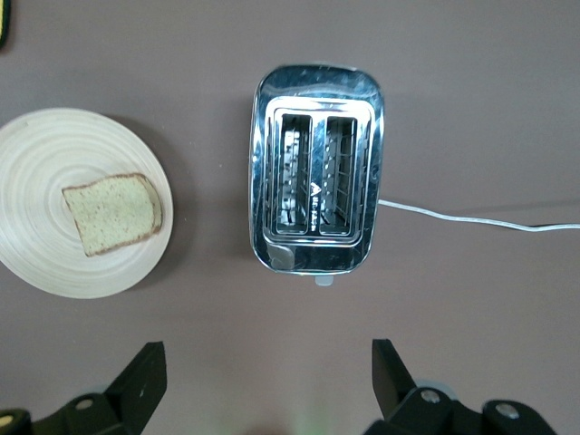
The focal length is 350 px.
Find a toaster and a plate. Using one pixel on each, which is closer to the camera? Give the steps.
Toaster: pixel (317, 117), depth ~ 39.9 cm
Plate: pixel (53, 149), depth ~ 54.0 cm
Compare the depths: 39.9 < 54.0
Answer: toaster
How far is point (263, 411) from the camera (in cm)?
66.7
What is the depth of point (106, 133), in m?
0.532
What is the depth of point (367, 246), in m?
0.430
